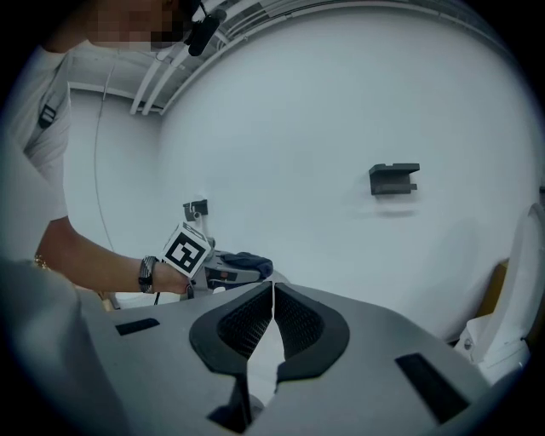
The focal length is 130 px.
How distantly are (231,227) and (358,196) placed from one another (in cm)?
68.2

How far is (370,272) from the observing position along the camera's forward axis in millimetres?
451

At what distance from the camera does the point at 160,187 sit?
119.7 centimetres

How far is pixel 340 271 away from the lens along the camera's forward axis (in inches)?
20.04

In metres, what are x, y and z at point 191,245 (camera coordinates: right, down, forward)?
(-0.139, 0.042, 0.189)

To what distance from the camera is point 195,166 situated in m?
0.85

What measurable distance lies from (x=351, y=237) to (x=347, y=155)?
0.33 meters

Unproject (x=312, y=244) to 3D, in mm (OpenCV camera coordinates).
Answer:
(169, 109, 552)

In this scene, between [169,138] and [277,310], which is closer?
[277,310]

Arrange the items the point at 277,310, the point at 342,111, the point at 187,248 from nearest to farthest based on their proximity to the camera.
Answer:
1. the point at 277,310
2. the point at 187,248
3. the point at 342,111

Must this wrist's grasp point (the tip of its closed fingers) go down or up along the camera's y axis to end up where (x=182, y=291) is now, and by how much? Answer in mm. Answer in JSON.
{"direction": "down", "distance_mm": 82}

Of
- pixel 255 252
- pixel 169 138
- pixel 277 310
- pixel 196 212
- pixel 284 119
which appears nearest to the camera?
pixel 277 310

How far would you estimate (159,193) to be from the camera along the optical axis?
1.22 m

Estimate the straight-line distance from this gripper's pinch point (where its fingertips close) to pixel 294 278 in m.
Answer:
0.57

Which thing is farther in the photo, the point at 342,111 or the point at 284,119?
the point at 284,119

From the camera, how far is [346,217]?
478 mm

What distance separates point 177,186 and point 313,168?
117.8 cm

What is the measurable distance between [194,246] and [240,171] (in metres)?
0.58

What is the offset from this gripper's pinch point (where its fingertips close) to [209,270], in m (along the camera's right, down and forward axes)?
(-0.110, 0.037, 0.102)

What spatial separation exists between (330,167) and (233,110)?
2.338 ft

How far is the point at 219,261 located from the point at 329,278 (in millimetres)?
499

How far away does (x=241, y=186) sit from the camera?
685 mm

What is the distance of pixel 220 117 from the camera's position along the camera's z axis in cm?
70.4

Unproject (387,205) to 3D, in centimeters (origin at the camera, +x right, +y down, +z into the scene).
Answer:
(43.6, -5.7, 39.9)

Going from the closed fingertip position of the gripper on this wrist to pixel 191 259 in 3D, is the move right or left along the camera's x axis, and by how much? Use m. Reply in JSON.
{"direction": "left", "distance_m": 0.133}

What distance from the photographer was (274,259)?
0.65 metres

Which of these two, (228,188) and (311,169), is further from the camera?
(228,188)
